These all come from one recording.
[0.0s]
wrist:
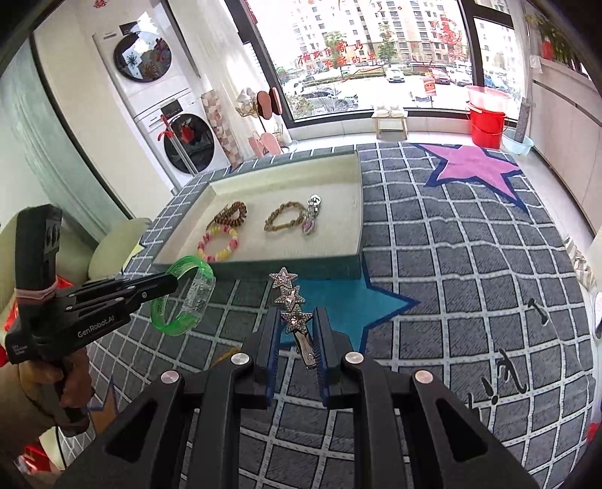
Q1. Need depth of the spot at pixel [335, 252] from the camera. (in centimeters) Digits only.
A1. 24.3

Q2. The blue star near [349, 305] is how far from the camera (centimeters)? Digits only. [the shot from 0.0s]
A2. 20.1

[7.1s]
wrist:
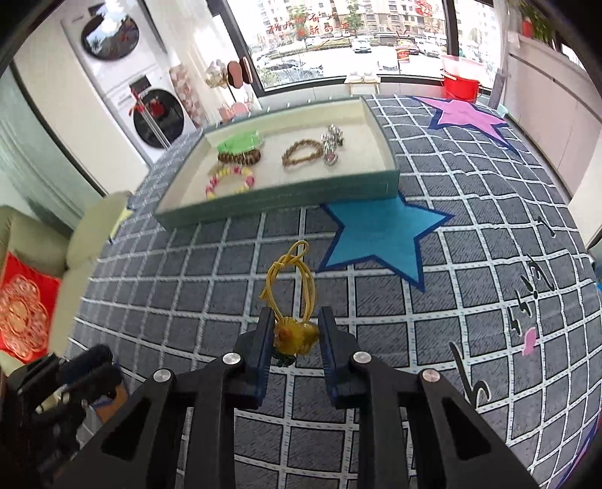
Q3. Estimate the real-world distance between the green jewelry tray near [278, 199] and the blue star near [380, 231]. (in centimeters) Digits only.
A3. 10.2

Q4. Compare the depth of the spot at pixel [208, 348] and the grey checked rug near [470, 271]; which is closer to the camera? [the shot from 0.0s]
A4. grey checked rug near [470, 271]

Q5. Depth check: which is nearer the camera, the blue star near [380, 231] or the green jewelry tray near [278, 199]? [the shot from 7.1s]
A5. blue star

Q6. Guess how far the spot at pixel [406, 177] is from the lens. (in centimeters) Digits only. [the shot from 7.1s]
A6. 22.0

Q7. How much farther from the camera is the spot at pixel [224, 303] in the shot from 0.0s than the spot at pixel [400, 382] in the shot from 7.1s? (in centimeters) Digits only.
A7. 18.1

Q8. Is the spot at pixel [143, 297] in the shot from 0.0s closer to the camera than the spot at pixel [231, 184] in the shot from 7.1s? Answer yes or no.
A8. Yes

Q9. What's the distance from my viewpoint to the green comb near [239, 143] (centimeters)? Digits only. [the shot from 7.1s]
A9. 30.0

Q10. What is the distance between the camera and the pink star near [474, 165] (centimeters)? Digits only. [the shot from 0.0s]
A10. 26.6

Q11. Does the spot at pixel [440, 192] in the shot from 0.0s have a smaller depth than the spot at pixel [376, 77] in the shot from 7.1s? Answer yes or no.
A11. Yes

